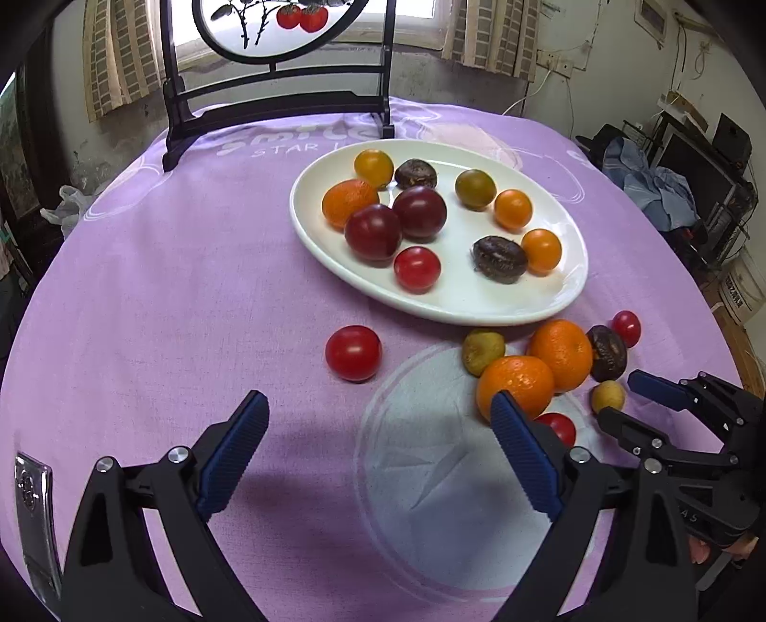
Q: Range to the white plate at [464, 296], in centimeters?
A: 19.6 centimeters or so.
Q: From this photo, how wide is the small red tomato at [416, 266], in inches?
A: About 1.2 inches across.
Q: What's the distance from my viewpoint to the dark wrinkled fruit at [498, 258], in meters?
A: Looks like 0.194 meters.
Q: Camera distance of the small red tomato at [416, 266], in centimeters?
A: Close to 17.8 centimeters.
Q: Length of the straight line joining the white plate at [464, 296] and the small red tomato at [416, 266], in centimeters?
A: Straight line: 4.3 centimeters.
